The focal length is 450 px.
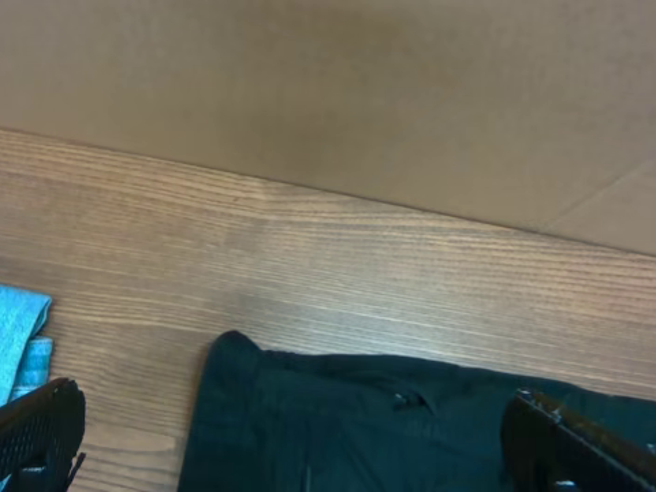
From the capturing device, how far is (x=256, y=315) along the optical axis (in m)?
0.402

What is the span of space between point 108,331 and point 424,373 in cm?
28.2

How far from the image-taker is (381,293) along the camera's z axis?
0.428 m

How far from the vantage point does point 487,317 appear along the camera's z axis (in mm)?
433

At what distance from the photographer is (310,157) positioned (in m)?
0.410

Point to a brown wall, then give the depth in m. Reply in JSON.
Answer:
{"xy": [295, 82], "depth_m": 0.328}

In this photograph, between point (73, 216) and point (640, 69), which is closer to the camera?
point (640, 69)

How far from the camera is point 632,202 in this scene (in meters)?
0.408

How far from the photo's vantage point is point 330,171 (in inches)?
16.82

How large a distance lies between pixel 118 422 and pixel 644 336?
0.492 meters

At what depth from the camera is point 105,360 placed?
36.8cm

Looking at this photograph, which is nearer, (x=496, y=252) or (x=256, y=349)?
(x=256, y=349)

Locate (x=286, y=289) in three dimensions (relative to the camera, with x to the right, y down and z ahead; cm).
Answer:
(-4.0, 4.0, 41.5)

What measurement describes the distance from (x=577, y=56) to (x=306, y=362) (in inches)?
11.79

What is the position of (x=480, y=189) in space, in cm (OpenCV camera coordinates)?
(14.0, -5.2, 42.0)

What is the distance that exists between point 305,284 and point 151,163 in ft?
0.664

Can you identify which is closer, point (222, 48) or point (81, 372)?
point (222, 48)

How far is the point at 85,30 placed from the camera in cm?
30.5
